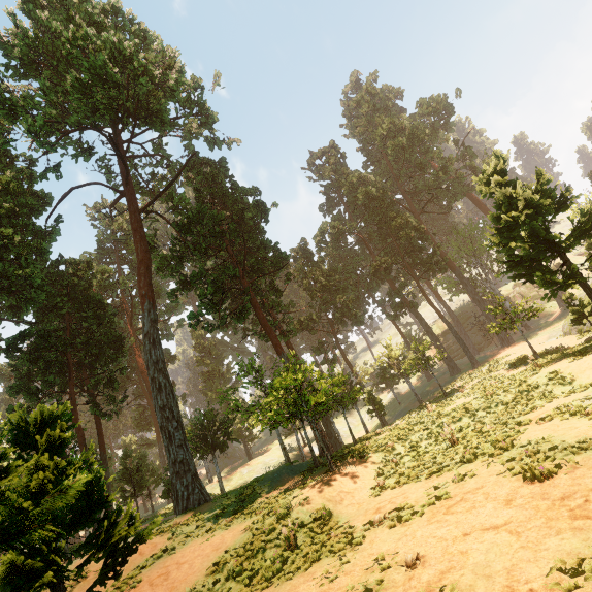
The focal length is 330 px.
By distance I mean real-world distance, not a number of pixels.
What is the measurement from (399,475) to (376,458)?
2.18 m

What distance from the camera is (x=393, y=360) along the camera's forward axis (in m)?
36.4

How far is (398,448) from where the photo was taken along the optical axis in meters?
15.7

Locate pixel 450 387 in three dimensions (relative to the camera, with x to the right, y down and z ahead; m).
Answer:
(15.72, 9.21, 33.53)

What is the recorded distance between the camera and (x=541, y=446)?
938 centimetres

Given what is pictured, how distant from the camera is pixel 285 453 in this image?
2606cm

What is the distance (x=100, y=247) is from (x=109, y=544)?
151ft

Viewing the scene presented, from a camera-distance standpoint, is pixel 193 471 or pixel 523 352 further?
pixel 523 352

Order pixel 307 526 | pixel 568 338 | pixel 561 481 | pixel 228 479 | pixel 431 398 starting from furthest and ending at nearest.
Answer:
pixel 228 479 → pixel 431 398 → pixel 568 338 → pixel 307 526 → pixel 561 481

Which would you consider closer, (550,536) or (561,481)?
(550,536)

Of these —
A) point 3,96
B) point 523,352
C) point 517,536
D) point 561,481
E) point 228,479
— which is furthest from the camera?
point 228,479

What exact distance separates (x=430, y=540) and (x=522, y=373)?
14294mm

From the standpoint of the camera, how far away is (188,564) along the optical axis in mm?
12423

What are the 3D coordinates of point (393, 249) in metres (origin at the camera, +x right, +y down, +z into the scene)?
(12.69, -6.16, 42.30)

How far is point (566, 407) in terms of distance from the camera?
1159 centimetres

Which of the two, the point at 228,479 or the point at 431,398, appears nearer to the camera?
the point at 431,398

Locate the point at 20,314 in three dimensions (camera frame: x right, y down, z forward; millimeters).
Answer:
(-23969, 1505, 29377)

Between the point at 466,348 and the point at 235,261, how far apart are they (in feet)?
83.8

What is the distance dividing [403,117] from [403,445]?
45729mm

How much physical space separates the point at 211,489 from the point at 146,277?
79.9 ft

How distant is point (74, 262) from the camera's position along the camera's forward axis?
32.7 metres

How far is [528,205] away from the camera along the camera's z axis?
16.2 m

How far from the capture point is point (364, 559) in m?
8.03
